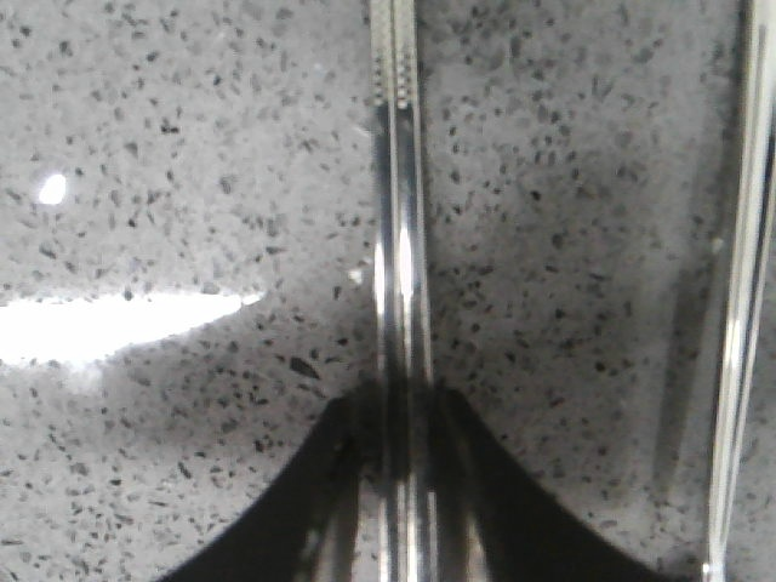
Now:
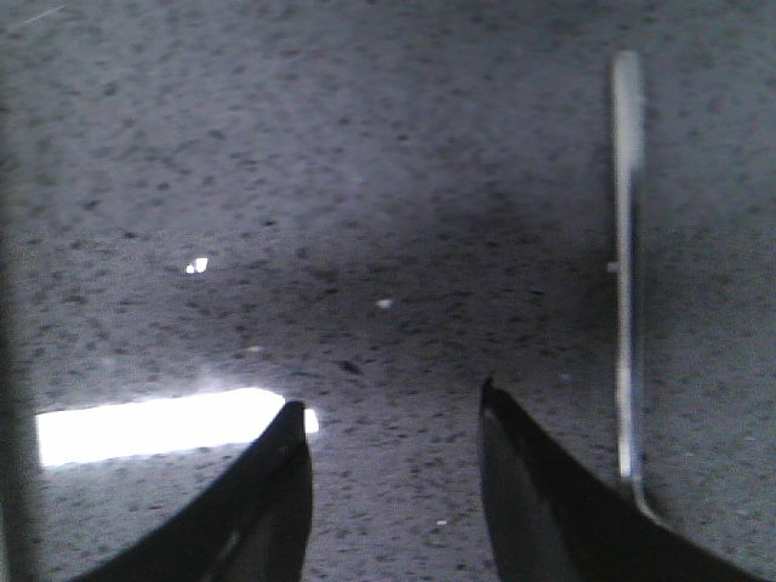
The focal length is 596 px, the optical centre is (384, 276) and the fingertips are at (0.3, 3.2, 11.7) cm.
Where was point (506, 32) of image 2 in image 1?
out of view
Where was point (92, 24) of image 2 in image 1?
out of view
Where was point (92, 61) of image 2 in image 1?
out of view
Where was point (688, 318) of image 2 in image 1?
out of view
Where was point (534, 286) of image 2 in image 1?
[594, 266]
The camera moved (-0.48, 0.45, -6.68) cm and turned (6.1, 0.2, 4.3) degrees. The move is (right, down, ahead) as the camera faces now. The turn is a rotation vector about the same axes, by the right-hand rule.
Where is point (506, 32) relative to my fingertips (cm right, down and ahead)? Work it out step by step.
Match in image 1: out of view, so can't triangulate
Estimated depth ≈ 18.3 cm
Right of the camera = (x − centre x) × depth ÷ focal length = (506 − 384) × 18.3 ÷ 596 = 3.7 cm
Down from the camera = (y − centre y) × depth ÷ focal length = (32 − 276) × 18.3 ÷ 596 = -7.5 cm
Offset = (right, down, depth) − fingertips = (3.7, -7.5, 18.3) − (0.3, 3.2, 11.7) = (3.4, -10.7, 6.6) cm
Between the fingers? no
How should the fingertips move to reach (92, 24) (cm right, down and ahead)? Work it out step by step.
Match in image 1: out of view, so can't triangulate
Estimated depth ≈ 17.6 cm
Right of the camera = (x − centre x) × depth ÷ focal length = (92 − 384) × 17.6 ÷ 596 = -8.6 cm
Down from the camera = (y − centre y) × depth ÷ focal length = (24 − 276) × 17.6 ÷ 596 = -7.4 cm
Offset = (right, down, depth) − fingertips = (-8.6, -7.4, 17.6) − (0.3, 3.2, 11.7) = (-8.9, -10.6, 5.9) cm
Between the fingers? no
